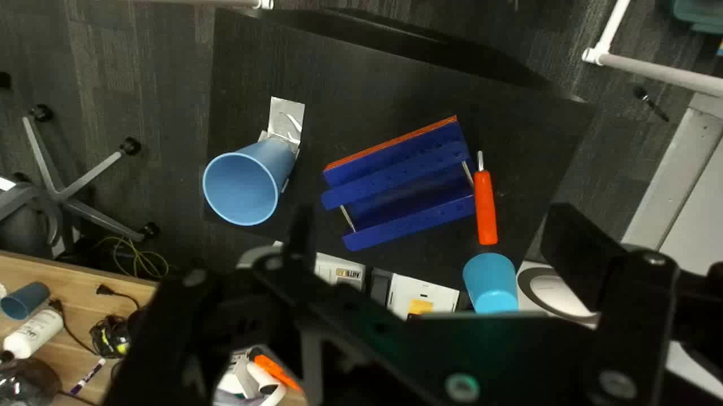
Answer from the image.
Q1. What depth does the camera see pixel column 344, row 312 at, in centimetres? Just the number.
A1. 8.7

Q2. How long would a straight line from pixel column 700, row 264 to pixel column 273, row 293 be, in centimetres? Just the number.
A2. 151.9

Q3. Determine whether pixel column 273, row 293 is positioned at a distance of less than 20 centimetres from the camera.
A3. yes

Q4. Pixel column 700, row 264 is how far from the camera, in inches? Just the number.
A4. 48.1

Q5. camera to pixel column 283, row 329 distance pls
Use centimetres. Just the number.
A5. 11.6

